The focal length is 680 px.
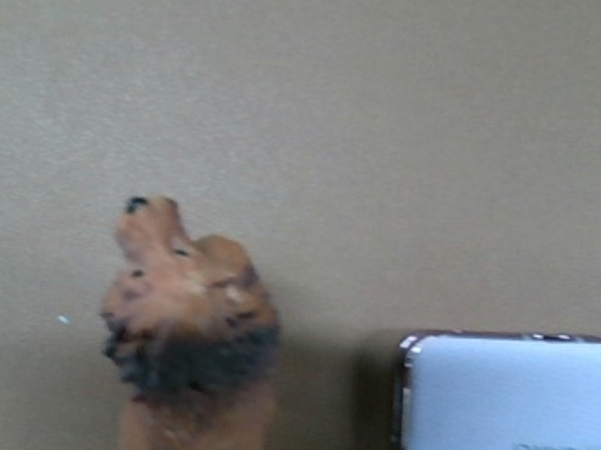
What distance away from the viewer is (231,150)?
18.2 cm

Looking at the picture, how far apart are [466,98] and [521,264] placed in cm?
4.8

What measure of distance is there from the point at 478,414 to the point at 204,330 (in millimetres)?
90

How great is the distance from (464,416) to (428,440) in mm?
11

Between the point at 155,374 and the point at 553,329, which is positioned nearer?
the point at 155,374

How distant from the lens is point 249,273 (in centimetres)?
11.9

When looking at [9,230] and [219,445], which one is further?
[9,230]

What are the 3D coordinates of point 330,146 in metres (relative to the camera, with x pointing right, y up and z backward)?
(0.008, 0.021, -0.185)

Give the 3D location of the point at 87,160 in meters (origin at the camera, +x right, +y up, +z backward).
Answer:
(-0.057, 0.017, -0.179)

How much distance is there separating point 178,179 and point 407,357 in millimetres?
76

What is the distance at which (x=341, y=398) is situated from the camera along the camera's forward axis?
7.17 inches

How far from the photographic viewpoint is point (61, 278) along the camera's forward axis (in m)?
0.177

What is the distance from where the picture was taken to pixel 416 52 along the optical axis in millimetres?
188

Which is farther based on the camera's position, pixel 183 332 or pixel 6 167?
pixel 6 167

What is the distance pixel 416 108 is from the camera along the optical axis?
7.37 inches

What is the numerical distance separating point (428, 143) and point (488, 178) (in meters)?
0.019

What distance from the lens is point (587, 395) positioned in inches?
6.76

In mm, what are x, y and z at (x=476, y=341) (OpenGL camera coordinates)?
(44, -29, -171)

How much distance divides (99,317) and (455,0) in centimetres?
12.9

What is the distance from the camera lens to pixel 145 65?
18.1cm

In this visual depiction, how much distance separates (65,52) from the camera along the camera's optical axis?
0.588 ft
